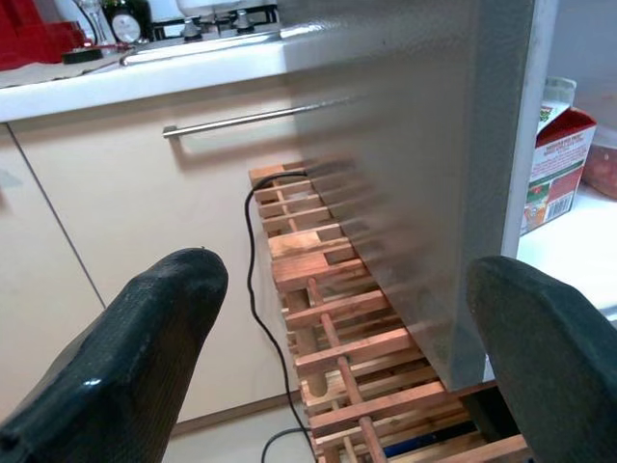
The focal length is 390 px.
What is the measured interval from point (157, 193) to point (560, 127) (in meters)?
0.50

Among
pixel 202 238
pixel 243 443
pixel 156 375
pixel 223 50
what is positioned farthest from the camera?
pixel 243 443

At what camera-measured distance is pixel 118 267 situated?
24.21 inches

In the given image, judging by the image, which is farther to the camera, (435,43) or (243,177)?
(243,177)

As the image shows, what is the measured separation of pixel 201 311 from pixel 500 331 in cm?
6.6

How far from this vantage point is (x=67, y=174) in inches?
21.11

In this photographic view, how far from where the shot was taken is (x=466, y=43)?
0.470 feet

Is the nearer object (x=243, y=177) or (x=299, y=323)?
(x=299, y=323)

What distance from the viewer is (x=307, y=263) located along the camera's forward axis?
0.37 m

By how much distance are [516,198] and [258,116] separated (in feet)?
1.39

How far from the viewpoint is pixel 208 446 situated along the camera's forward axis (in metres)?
0.86

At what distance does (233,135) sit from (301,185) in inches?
4.95

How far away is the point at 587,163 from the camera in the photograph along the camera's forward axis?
0.32 m

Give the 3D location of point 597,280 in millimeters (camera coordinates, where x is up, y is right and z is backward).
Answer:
(-31, 180, -249)

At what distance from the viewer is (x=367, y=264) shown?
345mm

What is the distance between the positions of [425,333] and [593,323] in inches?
7.55

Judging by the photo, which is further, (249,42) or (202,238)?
(202,238)

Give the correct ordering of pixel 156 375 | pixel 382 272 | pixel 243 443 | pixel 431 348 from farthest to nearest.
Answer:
1. pixel 243 443
2. pixel 382 272
3. pixel 431 348
4. pixel 156 375

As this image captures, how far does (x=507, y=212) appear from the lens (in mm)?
178

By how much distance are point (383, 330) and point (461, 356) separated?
104 millimetres

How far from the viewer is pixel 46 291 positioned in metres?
0.61

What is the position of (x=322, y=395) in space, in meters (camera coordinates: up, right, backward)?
(-0.188, 0.011, -0.448)

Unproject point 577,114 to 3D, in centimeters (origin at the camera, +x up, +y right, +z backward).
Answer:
(7.8, 17.6, -26.2)
